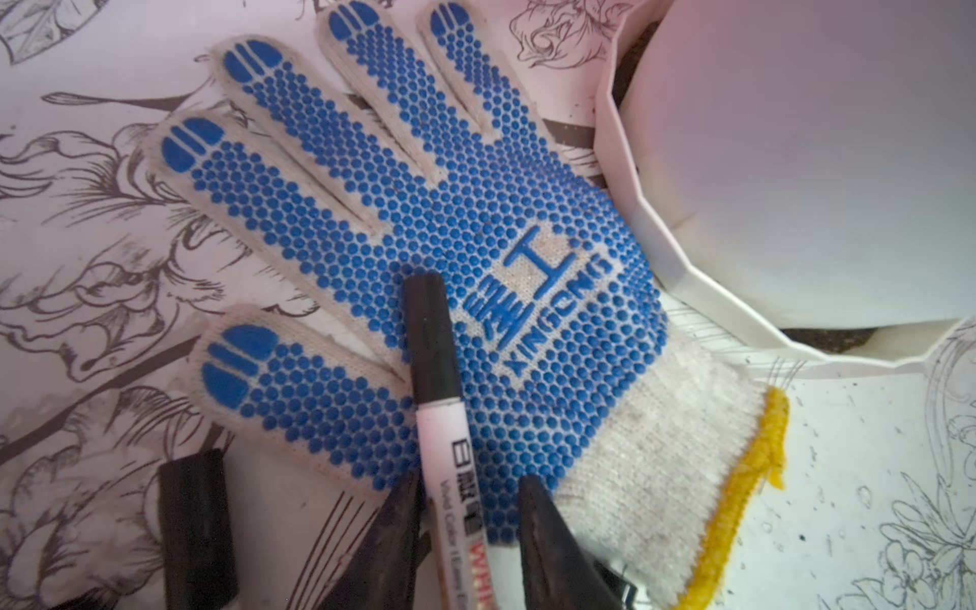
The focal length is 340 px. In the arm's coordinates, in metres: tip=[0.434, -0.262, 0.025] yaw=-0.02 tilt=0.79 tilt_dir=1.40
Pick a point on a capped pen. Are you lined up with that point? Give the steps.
Capped pen: at (446, 454)
Spot straight below the gripper: (465, 496)
Error right in the image: about -0.006 m
Error up in the image: about 0.012 m
Image right, in the arm's axes = (cos(yaw), sin(yaw)) = (cos(-0.02), sin(-0.02)) = (1.000, -0.020)
Image up, in the arm's axes = (-sin(yaw), cos(yaw)) = (0.020, 1.000)
Move = error right * image right + error up * image up = -0.006 * (1.000, -0.020) + 0.012 * (0.020, 1.000) = (-0.006, 0.012) m
Target = tip + move = (0.434, -0.262) + (-0.006, 0.012) = (0.428, -0.250) m
Distance to move = sqrt((-0.006)^2 + 0.012^2) = 0.013 m
Lined up (within 0.02 m)? 0.013 < 0.02, so yes
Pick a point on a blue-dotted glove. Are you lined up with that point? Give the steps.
Blue-dotted glove: at (370, 211)
Spot straight below the gripper: (465, 496)
Error right in the image: about -0.032 m
Error up in the image: about 0.080 m
Image right, in the arm's axes = (cos(yaw), sin(yaw)) = (cos(-0.02), sin(-0.02)) = (1.000, -0.020)
Image up, in the arm's axes = (-sin(yaw), cos(yaw)) = (0.020, 1.000)
Move = error right * image right + error up * image up = -0.032 * (1.000, -0.020) + 0.080 * (0.020, 1.000) = (-0.030, 0.081) m
Target = tip + move = (0.434, -0.262) + (-0.030, 0.081) = (0.404, -0.181) m
Distance to move = sqrt((-0.030)^2 + 0.081^2) = 0.086 m
Lined up (within 0.02 m)? 0.086 >= 0.02, so no
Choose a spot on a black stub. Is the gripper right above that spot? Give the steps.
Black stub: at (194, 527)
Spot straight below the gripper: (465, 496)
Error right in the image: about -0.066 m
Error up in the image: about -0.003 m
Image right, in the arm's axes = (cos(yaw), sin(yaw)) = (cos(-0.02), sin(-0.02)) = (1.000, -0.020)
Image up, in the arm's axes = (-sin(yaw), cos(yaw)) = (0.020, 1.000)
Move = error right * image right + error up * image up = -0.066 * (1.000, -0.020) + (-0.003) * (0.020, 1.000) = (-0.066, -0.002) m
Target = tip + move = (0.434, -0.262) + (-0.066, -0.002) = (0.368, -0.264) m
Distance to move = sqrt((-0.066)^2 + (-0.002)^2) = 0.066 m
Lined up (within 0.02 m)? 0.066 >= 0.02, so no
